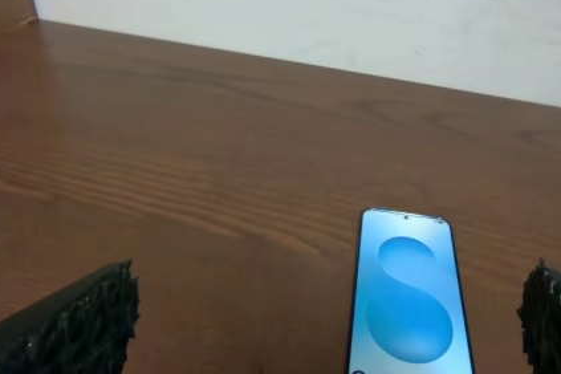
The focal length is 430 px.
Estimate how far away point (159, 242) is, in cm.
31.6
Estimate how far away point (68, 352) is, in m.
0.073
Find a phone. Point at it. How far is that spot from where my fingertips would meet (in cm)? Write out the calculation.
Where the fingertips would meet: at (329, 288), depth ≈ 9.5 cm
Phone: at (407, 336), depth ≈ 26.4 cm
Forward = object depth - fingertip depth = 26.4 - 9.5 = 16.9 cm
Right of the fingertips ≈ 4.7 cm
Down from the fingertips ≈ 9.0 cm
Straight-line distance = sqrt(forward^2 + right^2 + down^2) = sqrt(16.9^2 + 4.7^2 + 9.0^2) = 19.7 cm
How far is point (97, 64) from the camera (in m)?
0.555
